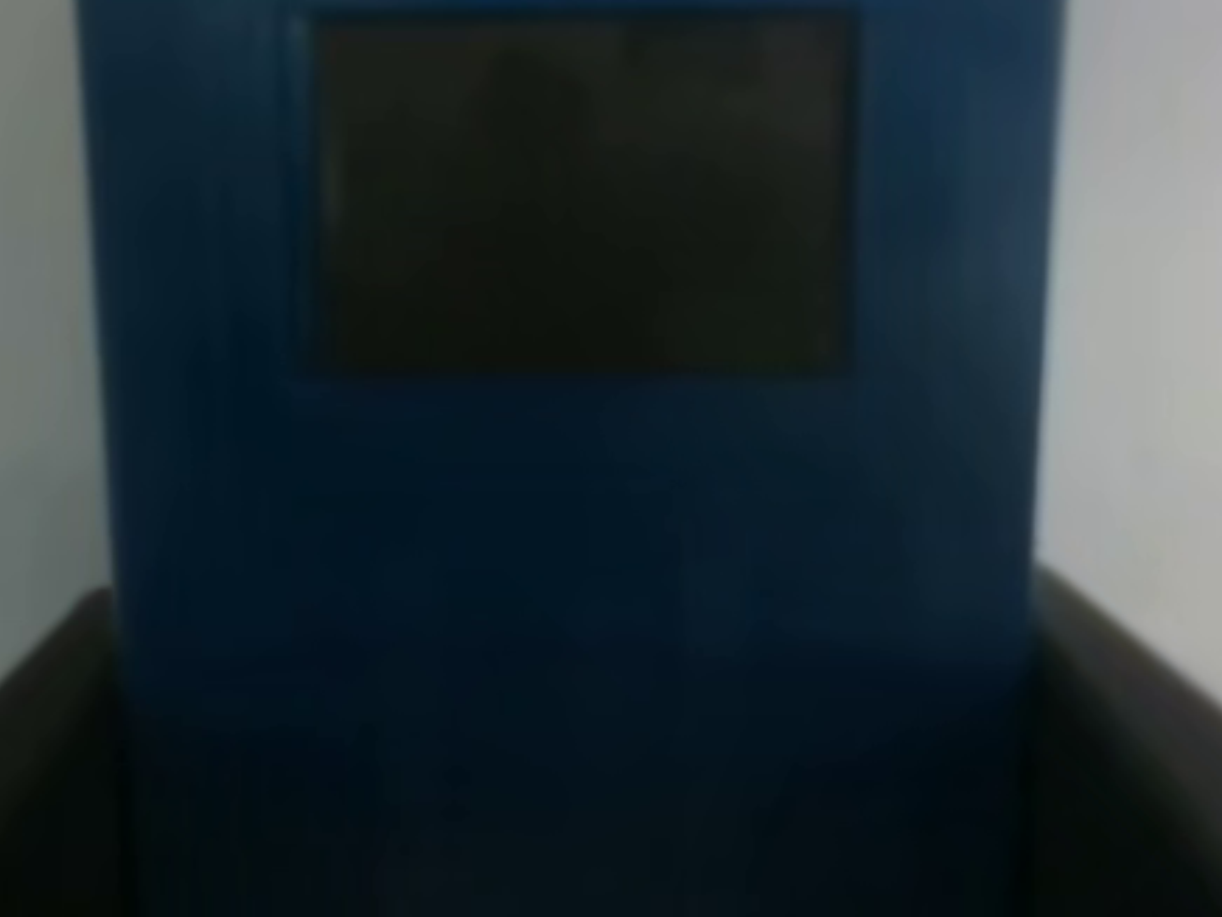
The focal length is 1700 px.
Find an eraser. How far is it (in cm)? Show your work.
Position in the image: (570, 60)
Edges: (107, 403), (1038, 403)
Apparent size = 1038 - 107 = 931 px
Real size ~ 5.2 cm
Depth = focal length * real size / apparent size = 1700 * 5.2 / 931 = 9.5 cm
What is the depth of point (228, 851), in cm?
10.0
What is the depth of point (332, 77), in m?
0.092
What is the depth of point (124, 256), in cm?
9.4
